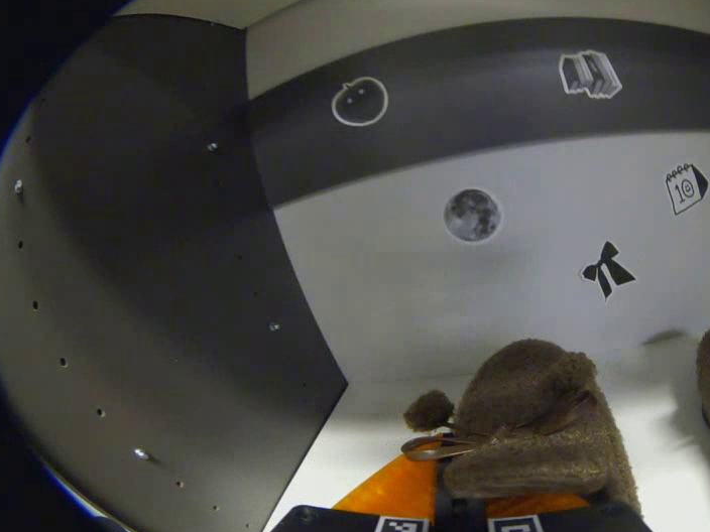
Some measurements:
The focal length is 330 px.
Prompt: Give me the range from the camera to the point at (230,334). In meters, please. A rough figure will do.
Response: 0.20 m.

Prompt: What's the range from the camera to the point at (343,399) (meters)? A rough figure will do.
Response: 0.29 m.

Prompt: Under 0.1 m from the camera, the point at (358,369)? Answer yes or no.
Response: No.

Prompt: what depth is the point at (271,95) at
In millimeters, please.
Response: 224 mm.

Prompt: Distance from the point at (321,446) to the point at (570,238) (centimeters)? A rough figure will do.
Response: 27 cm.

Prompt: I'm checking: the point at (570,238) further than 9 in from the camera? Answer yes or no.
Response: No.

